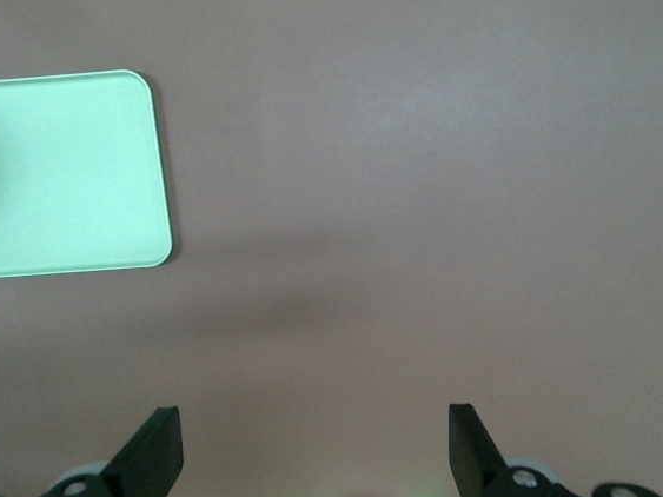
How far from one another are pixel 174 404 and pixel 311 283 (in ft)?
0.93

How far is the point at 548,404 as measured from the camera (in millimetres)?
668

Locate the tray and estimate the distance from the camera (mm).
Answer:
(60, 174), 634 mm

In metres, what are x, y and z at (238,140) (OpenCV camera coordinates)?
(-0.126, -0.146, 0.620)

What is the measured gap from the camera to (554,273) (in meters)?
0.63

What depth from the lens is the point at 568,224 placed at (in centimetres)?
61.8

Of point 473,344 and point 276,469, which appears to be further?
point 276,469

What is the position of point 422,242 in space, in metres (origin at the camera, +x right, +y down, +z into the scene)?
(0.127, -0.009, 0.633)

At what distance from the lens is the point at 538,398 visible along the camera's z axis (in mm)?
667

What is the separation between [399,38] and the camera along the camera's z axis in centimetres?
58.6

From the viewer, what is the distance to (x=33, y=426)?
28.07 inches

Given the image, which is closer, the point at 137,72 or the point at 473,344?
the point at 137,72

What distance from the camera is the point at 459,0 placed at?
57.4cm

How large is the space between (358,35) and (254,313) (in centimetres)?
40.6

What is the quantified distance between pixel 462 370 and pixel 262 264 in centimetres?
33.0

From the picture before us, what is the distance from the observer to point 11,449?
0.72m

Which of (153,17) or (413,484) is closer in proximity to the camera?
(153,17)

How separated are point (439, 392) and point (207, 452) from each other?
0.37 m
